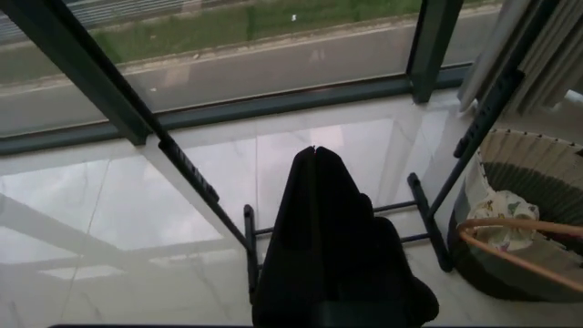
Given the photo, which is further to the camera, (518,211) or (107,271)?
(107,271)

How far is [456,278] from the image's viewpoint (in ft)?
3.436

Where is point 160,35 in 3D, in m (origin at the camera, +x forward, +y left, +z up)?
(1.184, 0.511, 0.531)

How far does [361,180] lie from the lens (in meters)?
1.245

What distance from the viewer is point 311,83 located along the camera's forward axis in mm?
1458

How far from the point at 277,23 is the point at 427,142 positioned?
822mm

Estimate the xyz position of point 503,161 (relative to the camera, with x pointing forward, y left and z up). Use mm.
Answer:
(913, -678, 14)

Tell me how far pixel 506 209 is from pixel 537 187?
42.6cm

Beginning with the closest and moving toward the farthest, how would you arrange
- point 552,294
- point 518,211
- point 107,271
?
1. point 518,211
2. point 552,294
3. point 107,271

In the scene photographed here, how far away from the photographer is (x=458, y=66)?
1.387 metres

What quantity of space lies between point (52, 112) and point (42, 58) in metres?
0.343

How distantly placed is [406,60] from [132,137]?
1.370 m

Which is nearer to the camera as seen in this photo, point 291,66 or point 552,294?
point 552,294

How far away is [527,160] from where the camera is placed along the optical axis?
88.0 cm

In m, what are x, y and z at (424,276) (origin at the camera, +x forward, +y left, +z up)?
(1.059, -0.498, -0.399)

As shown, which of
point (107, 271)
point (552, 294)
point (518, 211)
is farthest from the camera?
point (107, 271)

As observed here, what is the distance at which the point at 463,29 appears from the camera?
49.22 inches

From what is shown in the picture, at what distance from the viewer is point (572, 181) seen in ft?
2.783

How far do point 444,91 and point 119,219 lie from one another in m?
1.598

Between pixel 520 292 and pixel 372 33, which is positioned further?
pixel 372 33

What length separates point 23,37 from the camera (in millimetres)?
1119

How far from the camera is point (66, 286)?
1145 millimetres

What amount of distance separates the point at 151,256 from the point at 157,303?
182 mm
